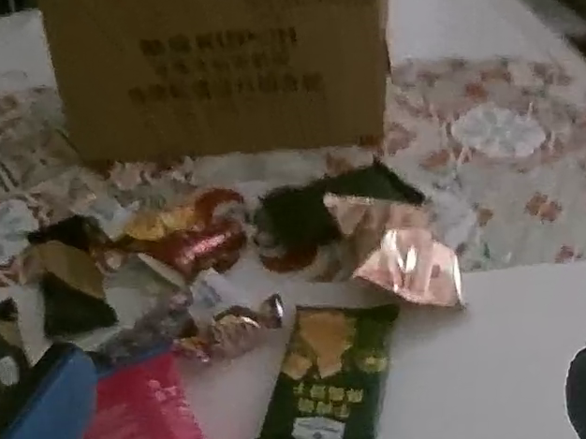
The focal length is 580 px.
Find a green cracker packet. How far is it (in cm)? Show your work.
Location: (325, 398)
Endpoints: (278, 376), (382, 391)
Span in pixels = √((382 − 278)² + (391 − 376)²) = 105 px
Real span ≈ 4.5 cm
Depth = focal length × real span ÷ span in pixels = 580 × 4.5 ÷ 105 = 24.9 cm
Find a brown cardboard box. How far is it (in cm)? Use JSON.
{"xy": [216, 30], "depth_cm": 35.3}
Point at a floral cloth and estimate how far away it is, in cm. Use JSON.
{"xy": [528, 174], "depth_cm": 38.1}
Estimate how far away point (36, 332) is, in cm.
27.0
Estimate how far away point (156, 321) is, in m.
0.259
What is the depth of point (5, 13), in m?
1.592
